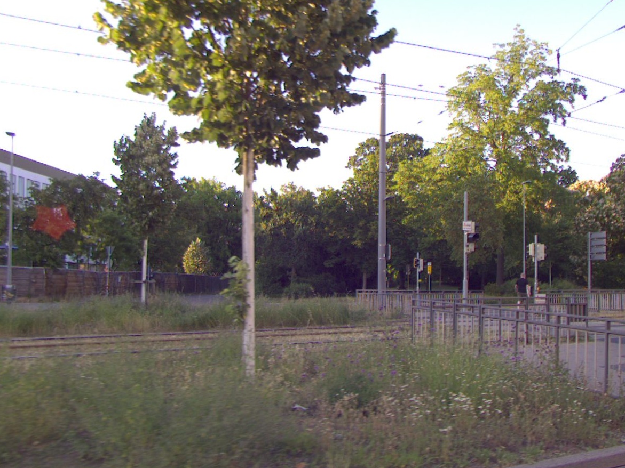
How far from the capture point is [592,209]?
140 feet

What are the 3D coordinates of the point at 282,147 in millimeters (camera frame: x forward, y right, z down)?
(6433, -356, -997)

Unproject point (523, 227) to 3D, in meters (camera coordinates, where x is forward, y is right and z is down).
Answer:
(43.75, 17.86, -0.49)

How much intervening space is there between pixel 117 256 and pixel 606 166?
4259 cm

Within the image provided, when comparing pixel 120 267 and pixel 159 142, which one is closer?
pixel 159 142

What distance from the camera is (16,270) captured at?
33647 millimetres

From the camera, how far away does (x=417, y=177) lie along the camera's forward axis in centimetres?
4941

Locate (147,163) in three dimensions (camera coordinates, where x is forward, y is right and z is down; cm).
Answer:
(1624, -496, -203)

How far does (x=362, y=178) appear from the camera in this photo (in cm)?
4430

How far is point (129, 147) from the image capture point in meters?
16.7

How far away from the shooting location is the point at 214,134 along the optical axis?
505 centimetres

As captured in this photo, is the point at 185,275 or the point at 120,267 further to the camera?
the point at 185,275

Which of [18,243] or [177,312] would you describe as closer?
[177,312]

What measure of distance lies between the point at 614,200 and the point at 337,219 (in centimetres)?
2379

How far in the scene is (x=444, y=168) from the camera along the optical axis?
4635 cm

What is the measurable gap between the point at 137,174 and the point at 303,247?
33082 millimetres

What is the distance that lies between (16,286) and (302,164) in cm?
3301

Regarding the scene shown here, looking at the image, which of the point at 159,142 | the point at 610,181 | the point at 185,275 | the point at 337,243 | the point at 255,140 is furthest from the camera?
the point at 185,275

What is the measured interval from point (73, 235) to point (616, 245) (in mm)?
50140

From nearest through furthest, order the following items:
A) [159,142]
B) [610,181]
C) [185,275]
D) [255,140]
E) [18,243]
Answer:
[255,140], [159,142], [18,243], [610,181], [185,275]

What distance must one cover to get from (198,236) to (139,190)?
61976 mm

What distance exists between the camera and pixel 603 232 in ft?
158

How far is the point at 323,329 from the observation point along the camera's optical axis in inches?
583
